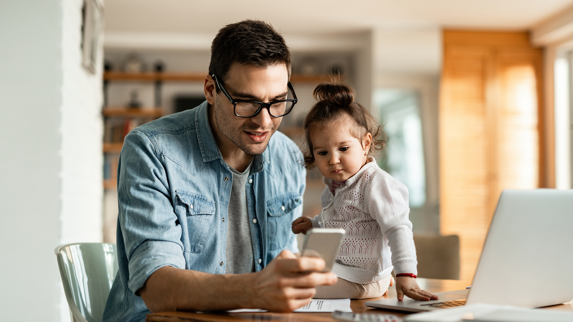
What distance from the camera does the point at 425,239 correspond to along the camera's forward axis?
2.03 metres

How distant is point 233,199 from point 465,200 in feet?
13.6

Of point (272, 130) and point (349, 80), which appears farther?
point (349, 80)

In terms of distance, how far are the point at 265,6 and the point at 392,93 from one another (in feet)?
5.42

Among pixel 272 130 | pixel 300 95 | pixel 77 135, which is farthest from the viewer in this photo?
pixel 300 95

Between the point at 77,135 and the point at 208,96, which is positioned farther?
the point at 77,135

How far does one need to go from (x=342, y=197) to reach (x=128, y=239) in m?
0.54

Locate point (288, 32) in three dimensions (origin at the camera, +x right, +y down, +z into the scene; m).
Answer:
(0.02, -1.46, 5.21)

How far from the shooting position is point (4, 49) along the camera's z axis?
226 centimetres

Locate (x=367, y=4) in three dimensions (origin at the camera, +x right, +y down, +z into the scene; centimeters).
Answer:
(77, -149, 436)

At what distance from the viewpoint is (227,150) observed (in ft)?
4.63

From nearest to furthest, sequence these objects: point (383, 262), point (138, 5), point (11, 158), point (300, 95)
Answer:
point (383, 262)
point (11, 158)
point (138, 5)
point (300, 95)

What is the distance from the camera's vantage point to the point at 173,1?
13.9 feet

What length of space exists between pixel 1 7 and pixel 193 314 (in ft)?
7.02

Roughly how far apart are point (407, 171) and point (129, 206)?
166 inches

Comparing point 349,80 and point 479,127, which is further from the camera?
point 349,80

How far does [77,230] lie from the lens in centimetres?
272

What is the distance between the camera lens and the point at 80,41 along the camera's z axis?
2869 mm

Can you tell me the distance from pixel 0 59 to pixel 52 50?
0.24m

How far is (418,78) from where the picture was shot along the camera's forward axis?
4.97 metres

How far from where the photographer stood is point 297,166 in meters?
1.64

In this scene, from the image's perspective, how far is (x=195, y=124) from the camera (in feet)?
4.47

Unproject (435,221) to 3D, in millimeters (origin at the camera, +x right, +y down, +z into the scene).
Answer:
(1583, 645, 4879)
